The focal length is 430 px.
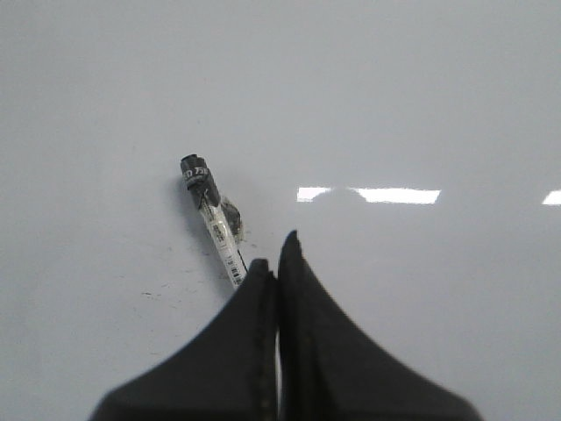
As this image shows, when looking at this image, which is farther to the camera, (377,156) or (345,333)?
(377,156)

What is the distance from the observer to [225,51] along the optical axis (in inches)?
14.19

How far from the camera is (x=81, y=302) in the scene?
13.48 inches

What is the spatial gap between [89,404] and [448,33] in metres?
0.421

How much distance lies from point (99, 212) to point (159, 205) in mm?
48

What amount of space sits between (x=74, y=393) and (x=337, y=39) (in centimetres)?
35.4

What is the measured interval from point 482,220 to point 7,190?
38.9 cm

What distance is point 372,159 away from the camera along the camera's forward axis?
1.186ft

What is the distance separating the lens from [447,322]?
0.354 m

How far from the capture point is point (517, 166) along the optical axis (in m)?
0.367

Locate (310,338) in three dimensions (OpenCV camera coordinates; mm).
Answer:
(5, 27, 80)

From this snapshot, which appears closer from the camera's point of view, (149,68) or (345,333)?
(345,333)

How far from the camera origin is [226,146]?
0.356 meters

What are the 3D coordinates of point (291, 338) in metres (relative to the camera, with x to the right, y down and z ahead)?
(0.002, 0.033, 0.098)

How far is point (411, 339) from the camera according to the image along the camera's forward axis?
0.352 metres

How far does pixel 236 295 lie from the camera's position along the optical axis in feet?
0.332
